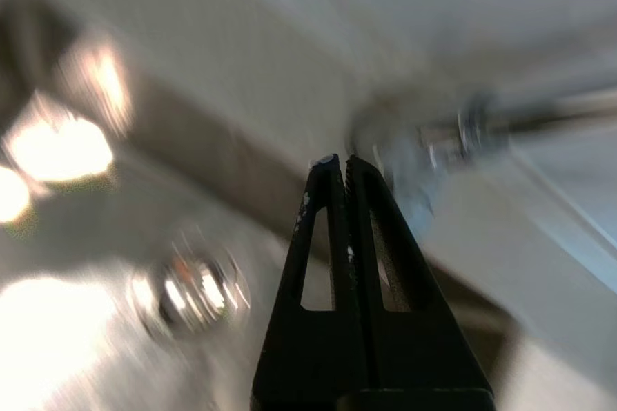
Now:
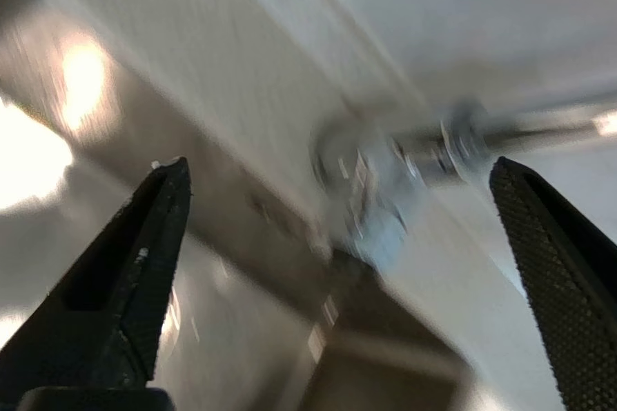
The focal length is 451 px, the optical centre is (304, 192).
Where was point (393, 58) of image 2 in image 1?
[416, 46]
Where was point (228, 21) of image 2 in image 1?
[260, 31]
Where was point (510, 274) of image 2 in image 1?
[551, 231]
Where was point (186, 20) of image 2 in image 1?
[223, 37]
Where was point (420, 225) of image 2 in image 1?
[456, 195]
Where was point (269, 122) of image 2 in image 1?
[305, 118]
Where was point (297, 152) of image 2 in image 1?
[333, 142]
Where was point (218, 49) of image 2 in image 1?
[254, 58]
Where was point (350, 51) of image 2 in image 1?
[374, 43]
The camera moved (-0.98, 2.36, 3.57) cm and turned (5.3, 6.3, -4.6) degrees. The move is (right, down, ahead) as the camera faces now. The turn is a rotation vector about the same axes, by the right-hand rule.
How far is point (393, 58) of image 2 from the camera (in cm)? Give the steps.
Same point in image 1: (416, 46)
Lens distortion: small
Corrected for the turn = (416, 46) rotated by (-5.3, -6.3, 4.6) degrees = (372, 100)
Disparity in y = 100 - 58 = 42 px
Pixels from centre = 100 - 192 = -92 px
Depth = (focal length × move down - pixels from centre × move ahead) / disparity = (451 × 2.36 - (-92) × 3.57) / 42 = (1064.36 - (-328.44)) / 42 = 1392.8 / 42 = 33.2 cm
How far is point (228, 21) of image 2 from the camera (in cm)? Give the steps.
Same point in image 1: (260, 31)
Lens distortion: small
Corrected for the turn = (260, 31) rotated by (-5.3, -6.3, 4.6) degrees = (223, 70)
Disparity in y = 70 - 21 = 49 px
Pixels from centre = 70 - 192 = -122 px
Depth = (focal length × move down - pixels from centre × move ahead) / disparity = (451 × 2.36 - (-122) × 3.57) / 49 = (1064.36 - (-435.54)) / 49 = 1499.9 / 49 = 30.6 cm
